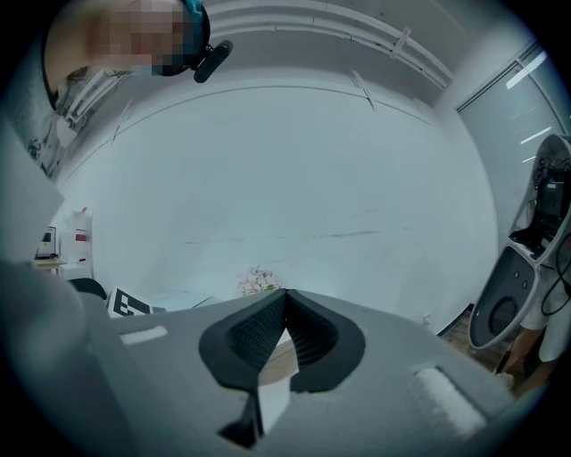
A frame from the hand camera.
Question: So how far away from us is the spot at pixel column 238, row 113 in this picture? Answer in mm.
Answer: 651 millimeters

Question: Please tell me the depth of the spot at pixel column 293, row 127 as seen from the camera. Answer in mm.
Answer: 657 millimeters

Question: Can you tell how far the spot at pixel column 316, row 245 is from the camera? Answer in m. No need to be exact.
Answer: 0.60 meters

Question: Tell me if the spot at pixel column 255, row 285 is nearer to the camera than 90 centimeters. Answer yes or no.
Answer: yes

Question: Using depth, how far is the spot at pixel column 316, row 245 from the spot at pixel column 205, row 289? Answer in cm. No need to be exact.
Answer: 57 centimeters

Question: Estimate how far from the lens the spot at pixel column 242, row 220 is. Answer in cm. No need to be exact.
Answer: 60 centimeters

